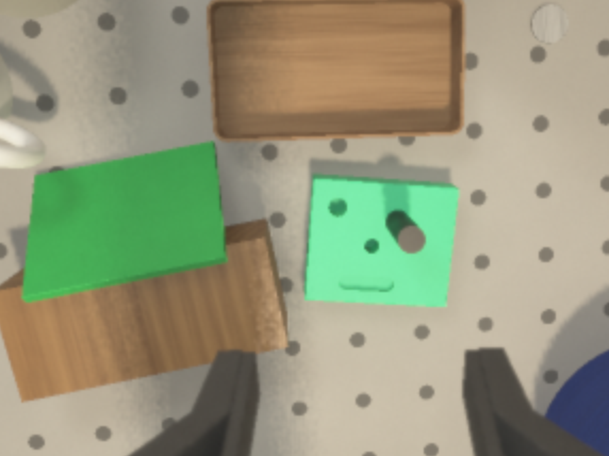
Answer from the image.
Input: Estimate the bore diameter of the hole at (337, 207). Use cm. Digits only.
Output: 1.0
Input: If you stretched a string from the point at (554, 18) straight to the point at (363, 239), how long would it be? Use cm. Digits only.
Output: 16.2
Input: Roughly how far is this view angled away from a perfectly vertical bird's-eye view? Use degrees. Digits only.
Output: 12
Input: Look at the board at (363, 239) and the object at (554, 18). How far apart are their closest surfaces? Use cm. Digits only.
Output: 9.3
